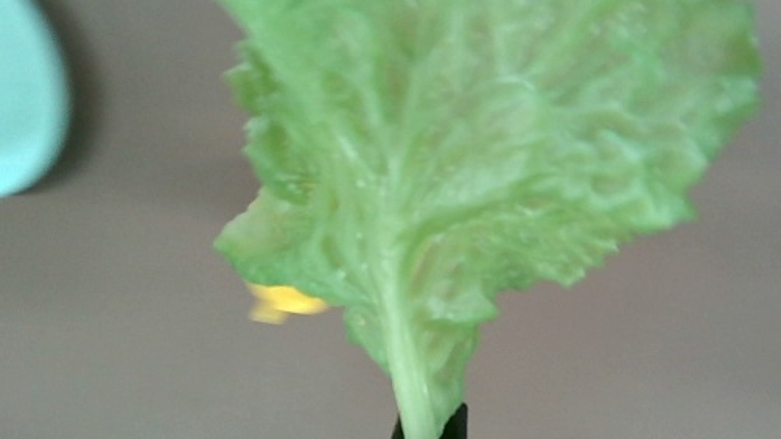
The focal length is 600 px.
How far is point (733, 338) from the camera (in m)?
0.467
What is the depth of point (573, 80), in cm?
11.7
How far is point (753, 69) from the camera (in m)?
0.128
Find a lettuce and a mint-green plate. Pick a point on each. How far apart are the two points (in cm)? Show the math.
Lettuce: pixel (492, 78), depth ≈ 11.4 cm
Mint-green plate: pixel (22, 77), depth ≈ 40.6 cm
Difference in the image plane ≈ 32.0 cm
Depth difference = 40.6 - 11.4 = 29.2 cm
Distance = √(difference in the image plane² + depth difference²) = √(32.0² + 29.2²) = 43.3 cm
